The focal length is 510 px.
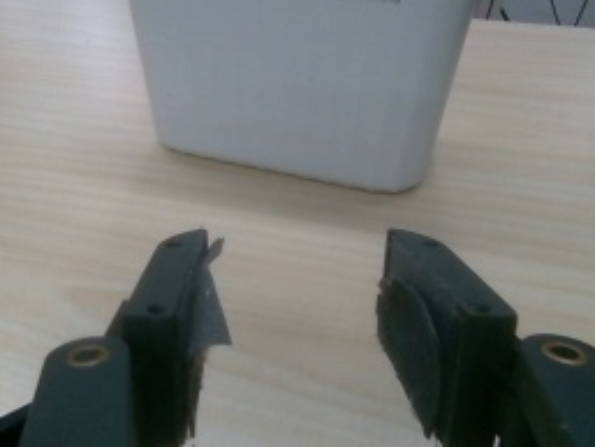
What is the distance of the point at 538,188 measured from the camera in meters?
0.249

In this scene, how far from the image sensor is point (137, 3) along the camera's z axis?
0.213m

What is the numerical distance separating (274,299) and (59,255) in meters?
0.096

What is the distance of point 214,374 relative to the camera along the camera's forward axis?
0.168m

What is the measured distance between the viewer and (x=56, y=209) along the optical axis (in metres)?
0.229

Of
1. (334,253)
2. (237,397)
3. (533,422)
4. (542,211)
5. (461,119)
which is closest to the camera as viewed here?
(533,422)

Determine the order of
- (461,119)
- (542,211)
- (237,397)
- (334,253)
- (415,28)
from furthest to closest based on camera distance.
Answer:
(461,119) > (542,211) > (334,253) > (415,28) > (237,397)

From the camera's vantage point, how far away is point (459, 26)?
7.57 inches

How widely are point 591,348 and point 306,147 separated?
0.579 feet

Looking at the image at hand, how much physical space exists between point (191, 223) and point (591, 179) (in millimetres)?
194

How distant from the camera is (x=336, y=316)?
0.188 metres

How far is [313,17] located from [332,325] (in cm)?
11.6

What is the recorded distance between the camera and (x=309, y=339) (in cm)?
18.0

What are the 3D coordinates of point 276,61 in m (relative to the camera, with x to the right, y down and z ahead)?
(-0.009, -0.068, 0.212)

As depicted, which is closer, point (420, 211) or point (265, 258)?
point (265, 258)

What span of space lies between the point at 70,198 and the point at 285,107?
0.112 meters

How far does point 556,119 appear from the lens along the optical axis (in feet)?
0.992

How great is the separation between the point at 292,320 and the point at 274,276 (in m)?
0.023

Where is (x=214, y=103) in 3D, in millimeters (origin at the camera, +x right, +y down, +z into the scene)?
(-40, -56, 235)

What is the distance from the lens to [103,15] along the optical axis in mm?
412

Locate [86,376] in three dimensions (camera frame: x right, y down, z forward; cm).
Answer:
(-2.7, 2.0, 6.2)

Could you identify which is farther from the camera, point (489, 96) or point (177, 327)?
point (489, 96)

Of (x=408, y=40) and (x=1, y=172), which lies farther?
(x=1, y=172)
